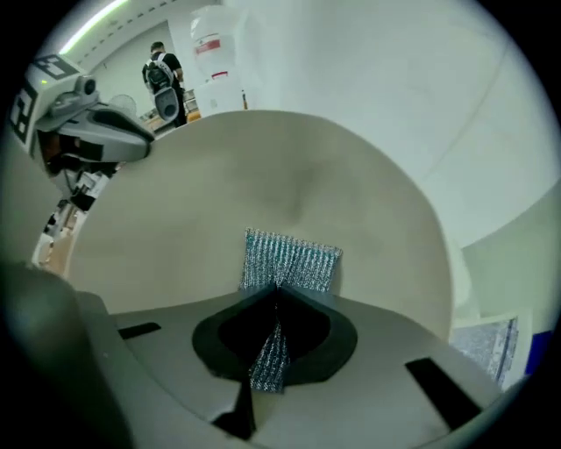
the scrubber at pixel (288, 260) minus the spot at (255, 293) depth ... 2.7 centimeters
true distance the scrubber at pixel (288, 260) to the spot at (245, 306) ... 5.7 centimeters
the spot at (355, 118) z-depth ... 17.3 centimeters
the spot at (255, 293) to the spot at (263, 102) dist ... 99.1 centimeters
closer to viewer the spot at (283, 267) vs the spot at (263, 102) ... the spot at (283, 267)
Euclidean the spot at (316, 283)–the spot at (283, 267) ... 3.3 centimeters
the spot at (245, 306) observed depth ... 7.0 centimeters
